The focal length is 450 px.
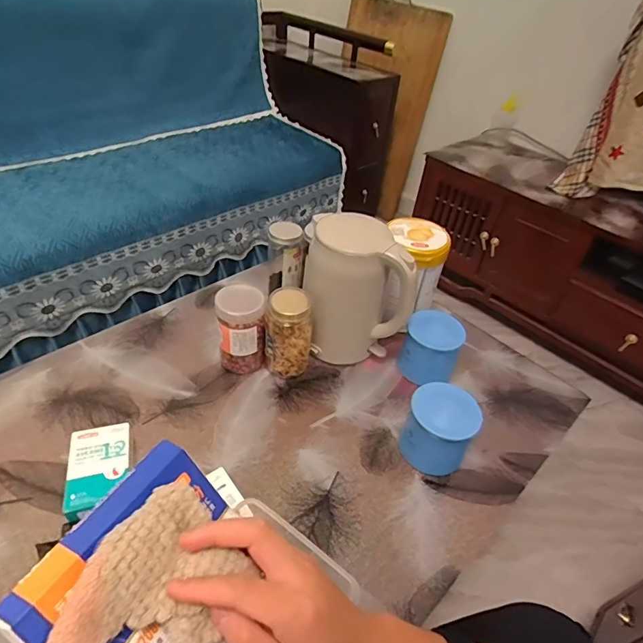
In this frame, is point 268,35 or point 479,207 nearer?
point 479,207

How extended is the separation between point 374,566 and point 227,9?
1.81 m

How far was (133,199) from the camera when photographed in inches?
52.32

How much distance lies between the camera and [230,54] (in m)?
1.69

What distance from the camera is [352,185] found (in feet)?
6.09

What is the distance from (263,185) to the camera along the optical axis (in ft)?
5.03

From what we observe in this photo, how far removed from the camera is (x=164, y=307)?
90.3 centimetres

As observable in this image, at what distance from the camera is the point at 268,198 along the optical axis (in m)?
1.56

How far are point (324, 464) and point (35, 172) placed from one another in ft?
4.32

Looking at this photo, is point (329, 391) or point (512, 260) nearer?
point (329, 391)

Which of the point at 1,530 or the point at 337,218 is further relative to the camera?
the point at 337,218

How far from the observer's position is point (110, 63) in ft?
4.78

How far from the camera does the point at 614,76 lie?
1.06 metres

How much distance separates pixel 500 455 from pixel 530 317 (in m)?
1.01

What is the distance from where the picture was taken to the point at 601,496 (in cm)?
119.9

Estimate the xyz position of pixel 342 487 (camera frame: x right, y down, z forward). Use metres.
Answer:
(0.031, 0.243, 0.652)

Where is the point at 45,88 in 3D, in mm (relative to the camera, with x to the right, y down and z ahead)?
(-870, -734, 1405)

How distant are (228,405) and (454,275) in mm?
1206

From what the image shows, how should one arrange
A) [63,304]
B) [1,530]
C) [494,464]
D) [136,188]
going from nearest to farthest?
[1,530]
[494,464]
[63,304]
[136,188]

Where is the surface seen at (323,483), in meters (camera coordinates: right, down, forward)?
(0.003, 0.238, 0.653)

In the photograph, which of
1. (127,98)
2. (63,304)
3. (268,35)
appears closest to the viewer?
(63,304)

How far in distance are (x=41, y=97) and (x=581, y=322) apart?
1.87 metres

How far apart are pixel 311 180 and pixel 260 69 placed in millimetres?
558
